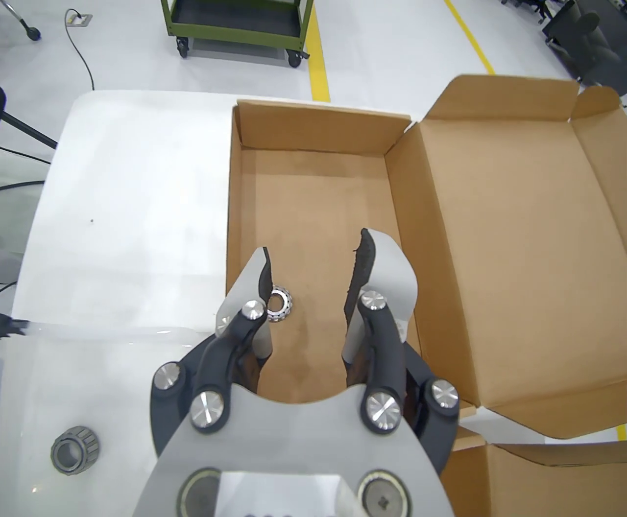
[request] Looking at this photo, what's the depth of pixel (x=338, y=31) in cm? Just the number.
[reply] 142.7
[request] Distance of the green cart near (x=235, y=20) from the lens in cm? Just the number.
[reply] 110.6
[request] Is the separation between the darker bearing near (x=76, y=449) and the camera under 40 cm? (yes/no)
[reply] yes
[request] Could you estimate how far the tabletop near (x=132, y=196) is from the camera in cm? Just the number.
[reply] 27.0
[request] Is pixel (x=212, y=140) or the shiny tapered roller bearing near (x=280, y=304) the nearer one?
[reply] shiny tapered roller bearing near (x=280, y=304)
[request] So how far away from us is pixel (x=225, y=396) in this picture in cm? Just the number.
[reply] 6.0
